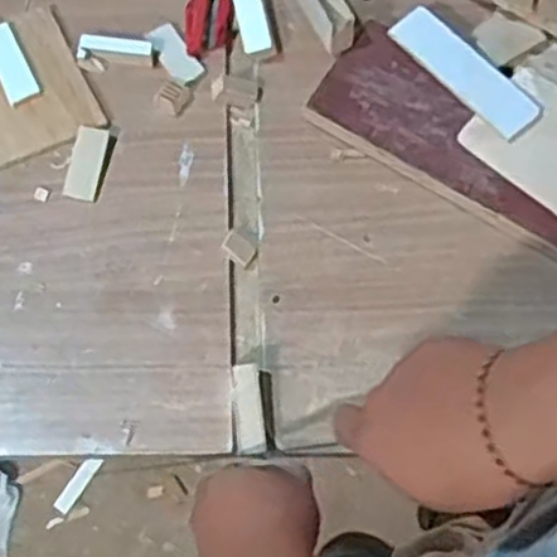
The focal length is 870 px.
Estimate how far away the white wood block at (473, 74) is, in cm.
62.7
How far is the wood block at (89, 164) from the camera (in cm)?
64.2
